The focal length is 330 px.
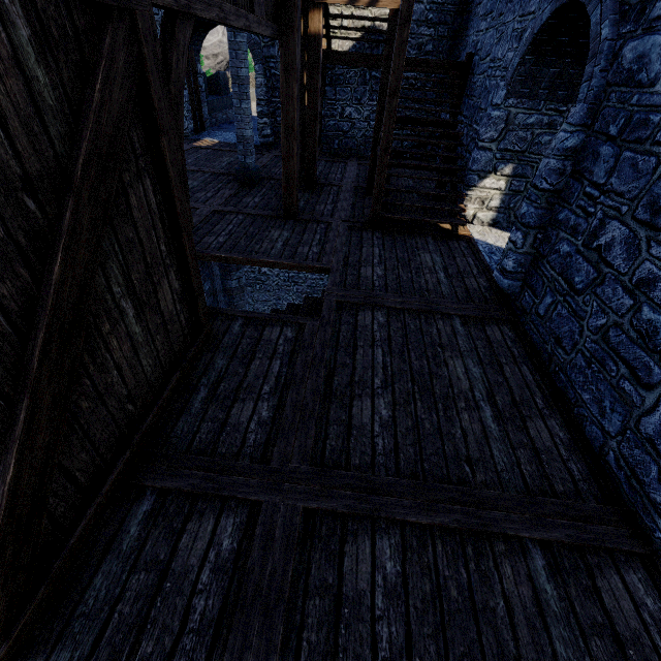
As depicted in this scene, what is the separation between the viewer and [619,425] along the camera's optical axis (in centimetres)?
299

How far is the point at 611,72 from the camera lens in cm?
363

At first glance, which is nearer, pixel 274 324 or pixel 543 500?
pixel 543 500

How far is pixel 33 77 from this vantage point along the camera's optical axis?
162 cm

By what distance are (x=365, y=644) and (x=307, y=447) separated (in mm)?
1382

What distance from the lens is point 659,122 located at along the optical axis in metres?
2.96

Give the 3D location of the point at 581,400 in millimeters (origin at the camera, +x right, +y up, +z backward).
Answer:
(2644, -733, -3475)

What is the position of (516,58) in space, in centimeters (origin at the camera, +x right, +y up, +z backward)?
(331, 483, -587)

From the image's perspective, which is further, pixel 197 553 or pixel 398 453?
pixel 398 453

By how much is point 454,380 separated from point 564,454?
3.99 feet

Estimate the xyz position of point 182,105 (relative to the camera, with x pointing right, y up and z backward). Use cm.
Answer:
(-128, 194, -285)

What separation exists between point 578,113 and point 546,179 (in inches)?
28.9

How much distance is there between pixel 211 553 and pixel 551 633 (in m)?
2.32

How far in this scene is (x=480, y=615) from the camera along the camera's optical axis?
2188mm

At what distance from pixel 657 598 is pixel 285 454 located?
9.46ft

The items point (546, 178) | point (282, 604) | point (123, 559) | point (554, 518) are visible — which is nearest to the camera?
point (282, 604)

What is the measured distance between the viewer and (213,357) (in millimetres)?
3875

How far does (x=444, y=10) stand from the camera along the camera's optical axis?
33.7 feet

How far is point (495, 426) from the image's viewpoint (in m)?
3.40

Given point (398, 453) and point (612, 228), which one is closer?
point (398, 453)

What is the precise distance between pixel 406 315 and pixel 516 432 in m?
2.08

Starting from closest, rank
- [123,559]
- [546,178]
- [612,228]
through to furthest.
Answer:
[123,559]
[612,228]
[546,178]

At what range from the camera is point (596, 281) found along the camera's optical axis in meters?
3.48
